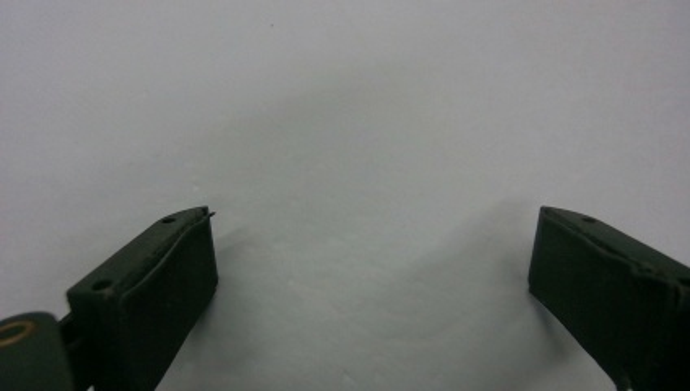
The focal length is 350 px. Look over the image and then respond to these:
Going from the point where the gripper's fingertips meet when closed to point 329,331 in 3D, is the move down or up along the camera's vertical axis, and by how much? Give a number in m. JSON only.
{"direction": "down", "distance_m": 0.029}

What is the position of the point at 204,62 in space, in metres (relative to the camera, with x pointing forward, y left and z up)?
(0.130, 0.052, 0.049)

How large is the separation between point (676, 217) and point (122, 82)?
0.19 meters

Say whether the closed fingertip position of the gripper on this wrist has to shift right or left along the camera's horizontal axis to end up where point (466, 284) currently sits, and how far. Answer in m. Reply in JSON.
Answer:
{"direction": "right", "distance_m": 0.025}

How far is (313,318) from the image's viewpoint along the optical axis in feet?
0.31

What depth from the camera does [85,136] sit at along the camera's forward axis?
0.379ft

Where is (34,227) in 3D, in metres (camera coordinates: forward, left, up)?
(0.103, 0.091, -0.009)

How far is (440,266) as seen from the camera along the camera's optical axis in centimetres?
10.3

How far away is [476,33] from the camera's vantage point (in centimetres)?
14.2

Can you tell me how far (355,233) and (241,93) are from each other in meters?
0.07

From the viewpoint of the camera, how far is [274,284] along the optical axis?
9.9cm

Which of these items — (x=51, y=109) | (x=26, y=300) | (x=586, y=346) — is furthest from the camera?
(x=51, y=109)

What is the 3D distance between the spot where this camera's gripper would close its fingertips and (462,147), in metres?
0.04

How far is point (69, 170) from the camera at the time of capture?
11.0 centimetres

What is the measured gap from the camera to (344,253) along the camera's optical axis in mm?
103

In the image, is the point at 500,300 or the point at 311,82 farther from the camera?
the point at 311,82

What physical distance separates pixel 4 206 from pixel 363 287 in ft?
0.36

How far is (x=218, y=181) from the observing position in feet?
0.36

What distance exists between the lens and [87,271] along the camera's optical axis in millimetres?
98

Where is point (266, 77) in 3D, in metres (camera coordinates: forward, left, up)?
(0.128, 0.029, 0.043)

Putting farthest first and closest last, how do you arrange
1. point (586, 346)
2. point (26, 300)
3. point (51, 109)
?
1. point (51, 109)
2. point (26, 300)
3. point (586, 346)

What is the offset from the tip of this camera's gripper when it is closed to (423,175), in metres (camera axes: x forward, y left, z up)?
(0.001, -0.016, 0.014)

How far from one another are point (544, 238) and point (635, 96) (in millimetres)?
94

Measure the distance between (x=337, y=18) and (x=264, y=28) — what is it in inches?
1.15

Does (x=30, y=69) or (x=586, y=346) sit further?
(x=30, y=69)

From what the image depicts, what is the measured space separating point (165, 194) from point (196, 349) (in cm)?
4.7

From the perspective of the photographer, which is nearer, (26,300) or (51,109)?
(26,300)
